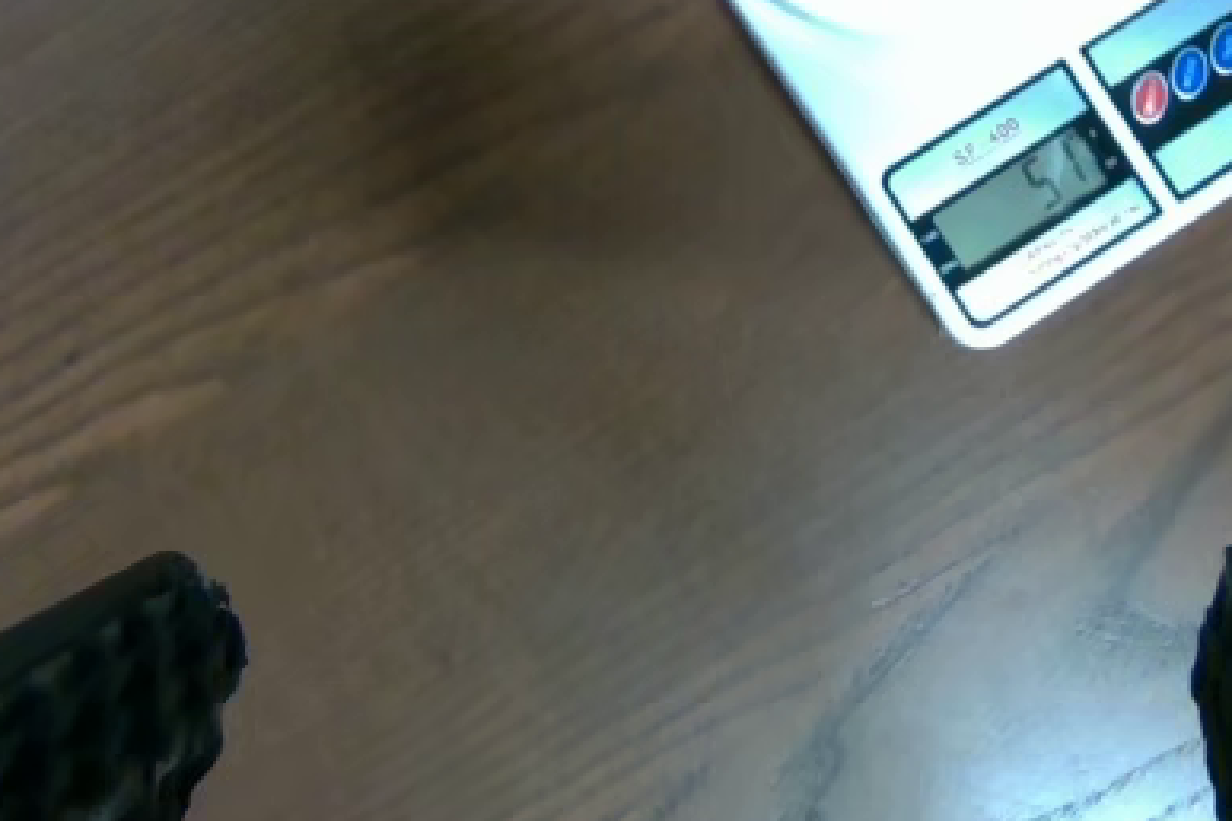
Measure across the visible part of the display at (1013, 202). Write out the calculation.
Physical size ~ 5.4 cm
Edges: (949, 243), (1097, 150)
Size in pixels = sqrt((1097 - 949)**2 + (243 - 150)**2) = 175 px
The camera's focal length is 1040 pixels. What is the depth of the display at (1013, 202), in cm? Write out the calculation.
Depth = focal length * physical size / size in pixels = 1040 * 5.4 / 175 = 32.1 cm
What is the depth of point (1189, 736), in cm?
29.9
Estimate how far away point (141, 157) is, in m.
0.344
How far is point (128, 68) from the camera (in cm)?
35.0
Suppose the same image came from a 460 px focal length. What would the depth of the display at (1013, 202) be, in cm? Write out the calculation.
Depth = focal length * physical size / size in pixels = 460 * 5.4 / 175 = 14.2 cm
